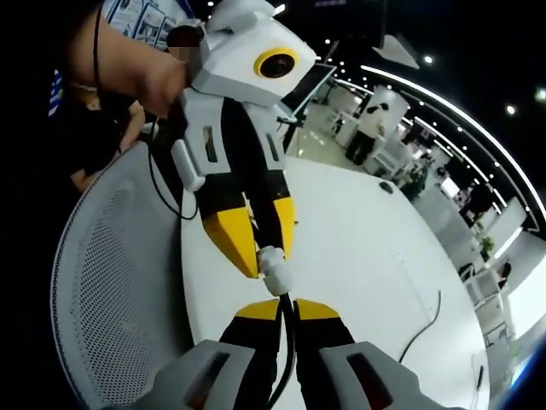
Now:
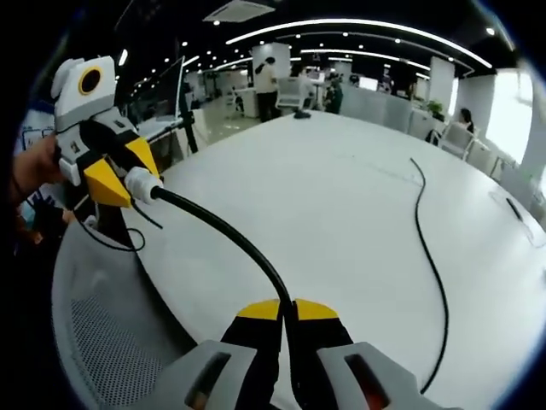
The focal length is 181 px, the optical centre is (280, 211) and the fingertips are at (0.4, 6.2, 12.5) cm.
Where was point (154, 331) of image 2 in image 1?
[161, 312]
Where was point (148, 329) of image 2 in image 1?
[157, 302]
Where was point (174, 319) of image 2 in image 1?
[184, 305]
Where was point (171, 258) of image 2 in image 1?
[211, 252]
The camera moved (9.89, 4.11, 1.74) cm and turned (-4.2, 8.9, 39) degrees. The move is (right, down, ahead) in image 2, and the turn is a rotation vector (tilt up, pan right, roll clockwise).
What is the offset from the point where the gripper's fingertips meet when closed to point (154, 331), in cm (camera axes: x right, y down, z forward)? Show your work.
In image 1: (161, 312)
Lens distortion: too large to triangulate
Depth ≈ 16.8 cm
Right of the camera ≈ -18.1 cm
Down from the camera ≈ 17.2 cm
From the fingertips = (right, down, depth) - fingertips = (-18.1, 17.2, 16.8) - (0.4, 6.2, 12.5) = (-18.5, 11.0, 4.3) cm
Would closing now pinch that exact spot? no
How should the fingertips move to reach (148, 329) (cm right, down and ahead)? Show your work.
In image 1: (157, 302)
Lens distortion: too large to triangulate
Depth ≈ 16.4 cm
Right of the camera ≈ -19.1 cm
Down from the camera ≈ 16.9 cm
From the fingertips = (right, down, depth) - fingertips = (-19.1, 16.9, 16.4) - (0.4, 6.2, 12.5) = (-19.5, 10.7, 3.9) cm
Would closing now pinch that exact spot? no
